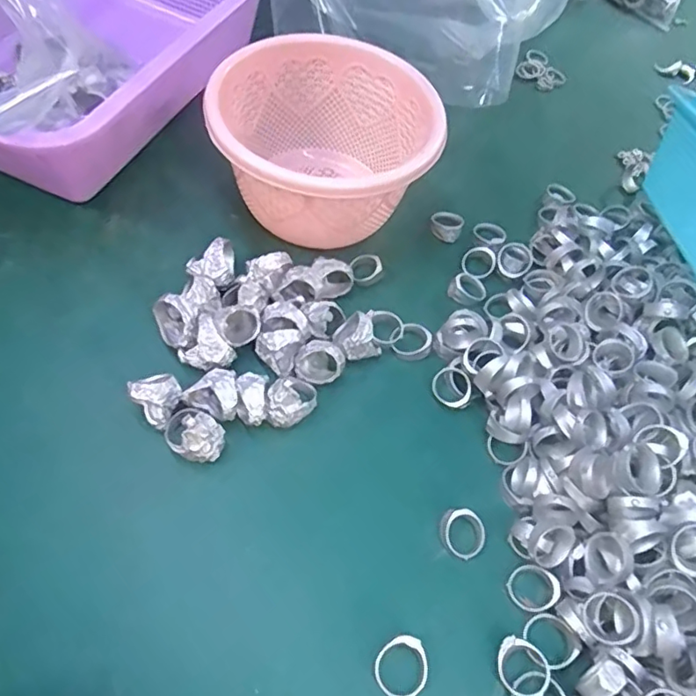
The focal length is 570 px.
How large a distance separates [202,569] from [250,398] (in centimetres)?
9.2

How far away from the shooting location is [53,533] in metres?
0.295

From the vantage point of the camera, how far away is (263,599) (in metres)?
0.293

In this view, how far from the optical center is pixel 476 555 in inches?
12.21

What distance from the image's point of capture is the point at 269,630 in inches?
11.21

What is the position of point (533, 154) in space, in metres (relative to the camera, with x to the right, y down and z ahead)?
(0.164, -0.171, 0.506)

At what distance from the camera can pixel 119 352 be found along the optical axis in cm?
34.5

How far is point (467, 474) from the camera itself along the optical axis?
13.23 inches

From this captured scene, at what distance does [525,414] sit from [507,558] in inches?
3.13

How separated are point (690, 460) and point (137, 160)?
42.1 cm

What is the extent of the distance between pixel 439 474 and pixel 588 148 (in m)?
0.353

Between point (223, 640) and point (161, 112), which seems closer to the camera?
point (223, 640)

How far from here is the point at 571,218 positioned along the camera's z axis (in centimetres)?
43.7

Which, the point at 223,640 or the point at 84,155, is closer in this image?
the point at 223,640

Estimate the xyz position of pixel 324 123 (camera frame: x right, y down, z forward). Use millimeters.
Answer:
(-18, -175, 446)

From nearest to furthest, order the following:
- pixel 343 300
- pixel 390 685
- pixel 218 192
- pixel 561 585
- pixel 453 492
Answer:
pixel 390 685 < pixel 561 585 < pixel 453 492 < pixel 343 300 < pixel 218 192

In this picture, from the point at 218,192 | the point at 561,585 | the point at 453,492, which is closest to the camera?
the point at 561,585

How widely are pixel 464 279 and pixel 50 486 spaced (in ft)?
0.947

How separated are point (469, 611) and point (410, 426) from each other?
10.6cm

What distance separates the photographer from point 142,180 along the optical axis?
42.9cm

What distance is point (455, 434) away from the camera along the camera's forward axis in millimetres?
348

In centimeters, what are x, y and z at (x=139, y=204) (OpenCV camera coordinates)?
(-15.2, -10.4, 41.7)
